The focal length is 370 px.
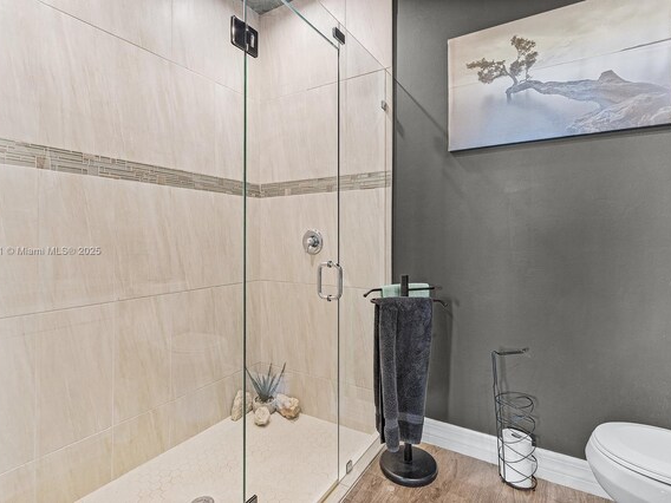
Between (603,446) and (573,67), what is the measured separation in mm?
1623

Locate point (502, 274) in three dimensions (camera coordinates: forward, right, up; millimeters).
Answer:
(1906, 861, -118)

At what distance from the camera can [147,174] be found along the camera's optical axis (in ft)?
5.51

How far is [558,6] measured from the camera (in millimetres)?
1763

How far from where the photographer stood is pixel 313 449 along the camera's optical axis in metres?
1.65

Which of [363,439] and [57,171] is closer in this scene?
[57,171]

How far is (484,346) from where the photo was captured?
6.40 ft

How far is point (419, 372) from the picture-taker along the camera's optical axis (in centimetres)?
173

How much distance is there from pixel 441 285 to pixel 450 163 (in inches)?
26.6

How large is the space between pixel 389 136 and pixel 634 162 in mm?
1164

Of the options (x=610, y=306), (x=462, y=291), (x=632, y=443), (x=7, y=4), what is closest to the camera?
(x=7, y=4)

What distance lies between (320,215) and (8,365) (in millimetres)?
1249

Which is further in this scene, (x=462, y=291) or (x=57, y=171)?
(x=462, y=291)

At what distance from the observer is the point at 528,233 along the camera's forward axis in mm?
1844

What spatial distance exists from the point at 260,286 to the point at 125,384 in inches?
34.0

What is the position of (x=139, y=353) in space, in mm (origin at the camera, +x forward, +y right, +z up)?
(1664, -902, -470)

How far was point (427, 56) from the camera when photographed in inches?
81.9

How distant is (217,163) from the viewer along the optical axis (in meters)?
1.88

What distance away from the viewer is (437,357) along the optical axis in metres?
2.07

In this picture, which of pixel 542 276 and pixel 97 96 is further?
pixel 542 276

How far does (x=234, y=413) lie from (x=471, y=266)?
138 cm

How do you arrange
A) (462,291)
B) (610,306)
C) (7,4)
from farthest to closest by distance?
(462,291)
(610,306)
(7,4)

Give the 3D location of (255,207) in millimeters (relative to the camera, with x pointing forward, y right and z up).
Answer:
(1312, -288, 160)
